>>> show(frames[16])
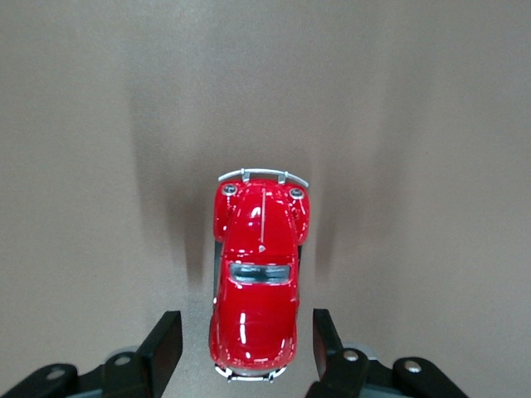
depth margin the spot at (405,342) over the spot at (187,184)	0.031 m
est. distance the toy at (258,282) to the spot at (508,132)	0.155 m
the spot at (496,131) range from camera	0.171 m
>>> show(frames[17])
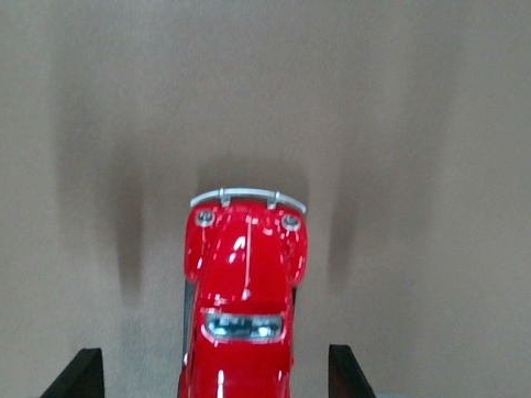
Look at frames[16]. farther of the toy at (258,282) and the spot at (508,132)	the spot at (508,132)
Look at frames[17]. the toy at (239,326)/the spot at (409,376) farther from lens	the spot at (409,376)
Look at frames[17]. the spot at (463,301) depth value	0.194 m
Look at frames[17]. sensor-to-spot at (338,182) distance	0.175 m
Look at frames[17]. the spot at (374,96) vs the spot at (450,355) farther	the spot at (450,355)
